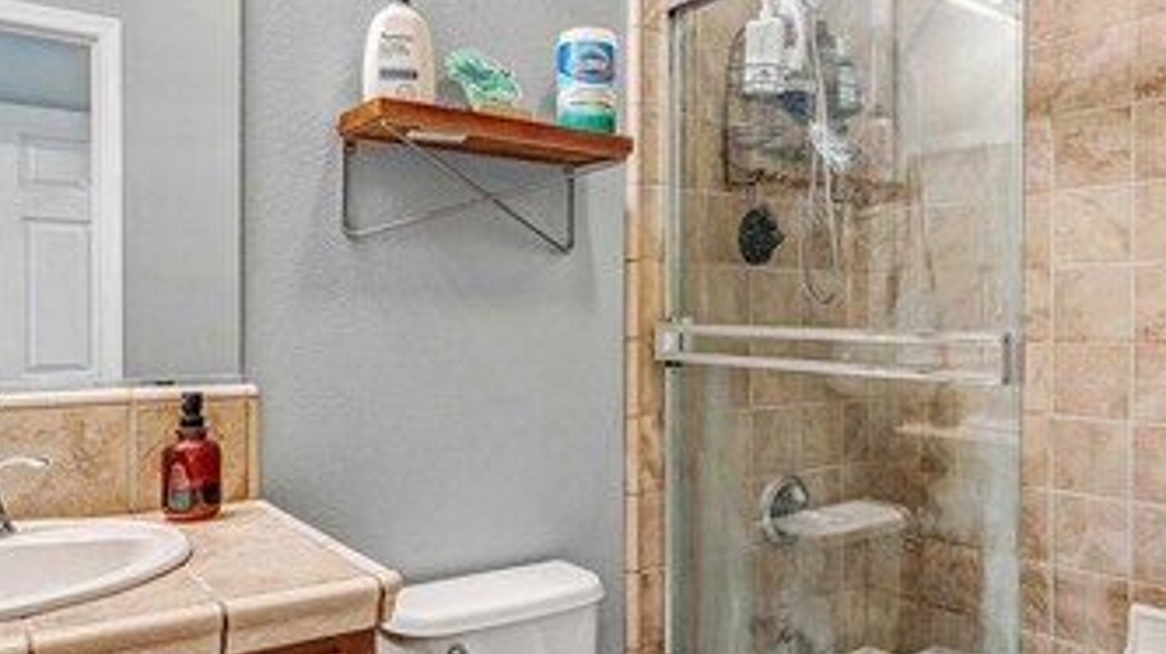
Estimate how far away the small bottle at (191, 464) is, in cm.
137.6
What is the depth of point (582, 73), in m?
1.797
